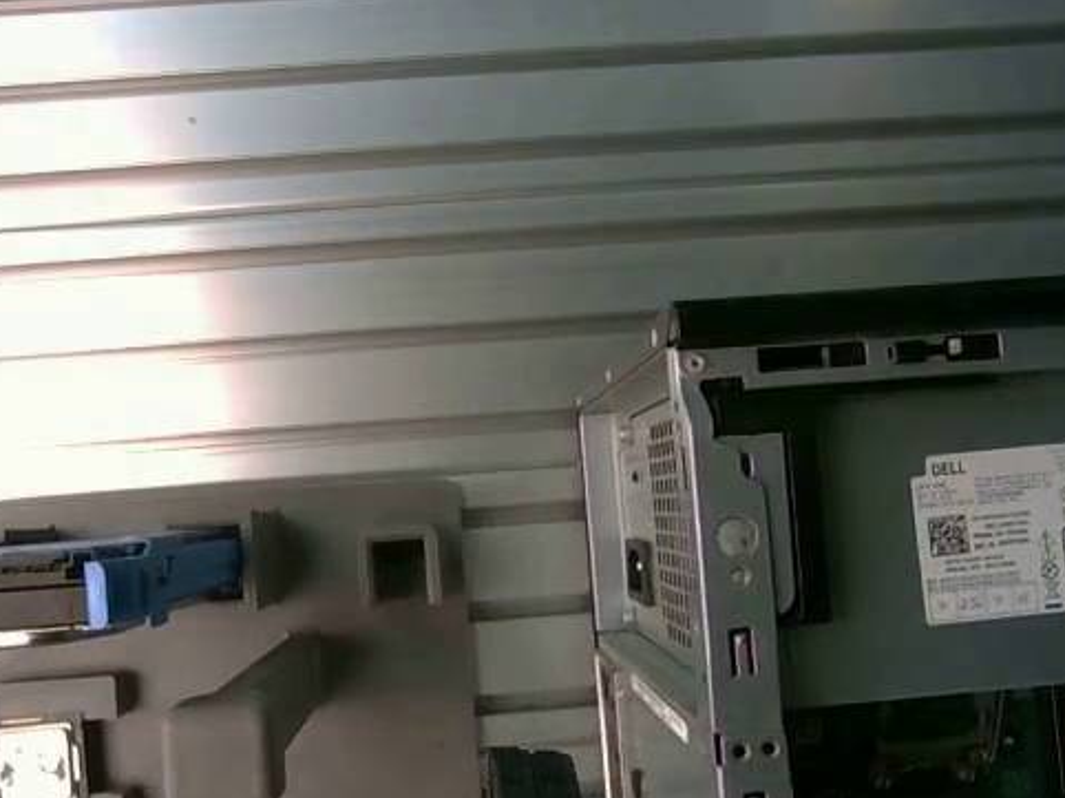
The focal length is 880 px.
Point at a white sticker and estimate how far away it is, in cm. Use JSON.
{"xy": [1037, 529], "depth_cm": 22.0}
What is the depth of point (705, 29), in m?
0.385
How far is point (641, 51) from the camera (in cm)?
38.4
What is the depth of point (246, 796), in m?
0.225
